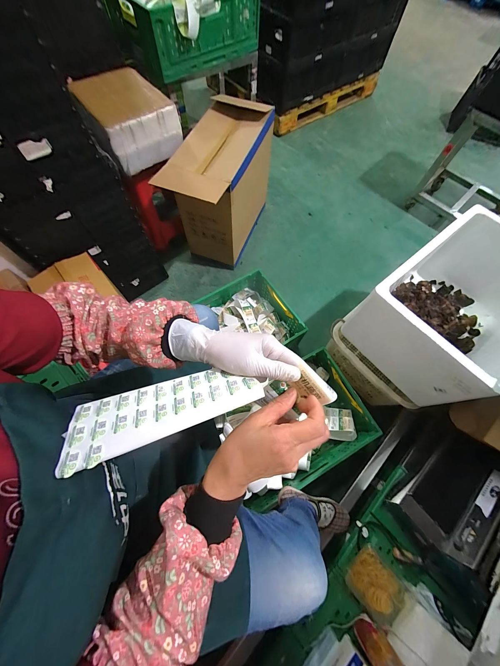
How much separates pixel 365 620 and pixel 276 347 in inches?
36.10

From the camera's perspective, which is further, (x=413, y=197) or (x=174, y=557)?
(x=413, y=197)

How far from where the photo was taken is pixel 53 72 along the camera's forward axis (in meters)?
0.605

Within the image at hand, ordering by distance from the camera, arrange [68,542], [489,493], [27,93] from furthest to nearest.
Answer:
[489,493], [27,93], [68,542]

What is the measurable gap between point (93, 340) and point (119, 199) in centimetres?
83.5

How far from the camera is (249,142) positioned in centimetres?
95.1

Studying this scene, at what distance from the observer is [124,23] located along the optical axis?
128.8 centimetres

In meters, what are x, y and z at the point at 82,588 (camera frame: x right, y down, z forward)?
(-0.144, 0.219, 0.203)

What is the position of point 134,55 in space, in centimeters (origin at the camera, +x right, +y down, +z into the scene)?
(-58.7, -141.6, 120.7)

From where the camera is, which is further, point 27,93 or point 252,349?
point 27,93

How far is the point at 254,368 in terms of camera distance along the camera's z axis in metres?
0.267

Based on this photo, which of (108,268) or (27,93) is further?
(108,268)

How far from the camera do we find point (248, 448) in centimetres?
24.2

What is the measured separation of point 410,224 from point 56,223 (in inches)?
75.06

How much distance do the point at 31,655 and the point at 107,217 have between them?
3.541 feet

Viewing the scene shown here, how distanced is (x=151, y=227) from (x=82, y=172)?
1.978ft

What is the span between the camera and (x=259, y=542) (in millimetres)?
412

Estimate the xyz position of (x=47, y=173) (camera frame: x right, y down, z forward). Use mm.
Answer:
(-617, -485, 721)

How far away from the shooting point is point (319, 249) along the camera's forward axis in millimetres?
1436

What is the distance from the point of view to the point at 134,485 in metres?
0.340

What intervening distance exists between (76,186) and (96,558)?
100.8cm

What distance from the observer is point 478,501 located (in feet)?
2.377

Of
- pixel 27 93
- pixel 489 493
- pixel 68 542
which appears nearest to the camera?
pixel 68 542
